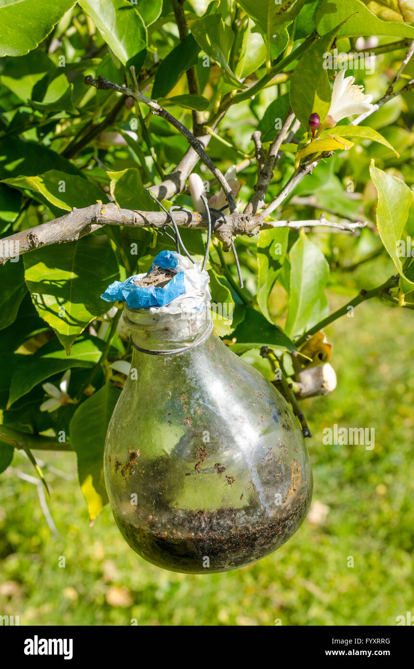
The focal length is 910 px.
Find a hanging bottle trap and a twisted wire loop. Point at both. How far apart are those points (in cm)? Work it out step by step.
Hanging bottle trap: at (198, 434), depth ≈ 37.8 cm
Twisted wire loop: at (210, 231), depth ≈ 38.8 cm
Offset across the image ≈ 8.6 cm
Depth offset = 38.8 - 37.8 = 1.0 cm
Distance = sqrt(offset across the image^2 + depth offset^2) = sqrt(8.6^2 + 1.0^2) = 8.7 cm
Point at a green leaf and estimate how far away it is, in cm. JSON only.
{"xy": [93, 444], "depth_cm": 45.3}
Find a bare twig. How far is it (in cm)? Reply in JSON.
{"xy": [172, 122], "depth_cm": 40.3}
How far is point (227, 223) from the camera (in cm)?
39.3
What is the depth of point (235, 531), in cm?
39.1
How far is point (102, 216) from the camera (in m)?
0.371
